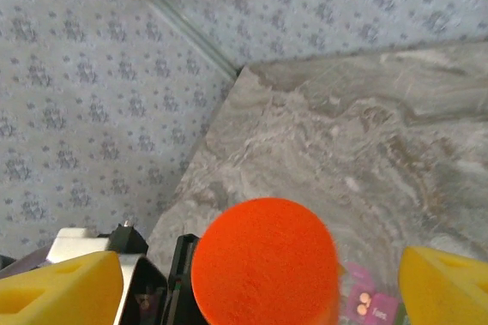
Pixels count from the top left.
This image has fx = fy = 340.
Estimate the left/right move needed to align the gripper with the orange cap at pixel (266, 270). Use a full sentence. Measured sideways from the fingers, the position of the orange cap at pixel (266, 270) is 0.2cm to the right.
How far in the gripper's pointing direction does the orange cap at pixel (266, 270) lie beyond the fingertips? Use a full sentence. The remaining forward travel before the fingers are even with the orange cap at pixel (266, 270) is 0.8cm.
